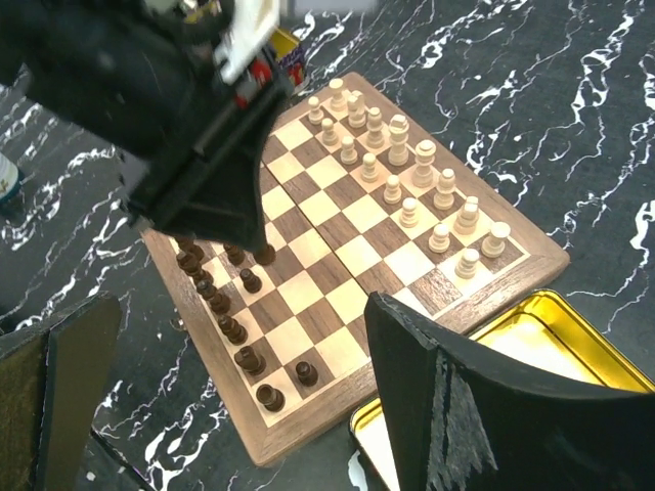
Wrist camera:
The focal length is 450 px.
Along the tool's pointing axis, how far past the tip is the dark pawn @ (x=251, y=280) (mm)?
About 139mm
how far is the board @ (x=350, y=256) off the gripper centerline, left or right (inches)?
Right: 3.3in
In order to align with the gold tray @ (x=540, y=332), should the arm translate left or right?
Right
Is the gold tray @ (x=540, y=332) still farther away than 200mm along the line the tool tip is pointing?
No
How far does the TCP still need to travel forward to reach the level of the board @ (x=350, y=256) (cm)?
About 15.6cm
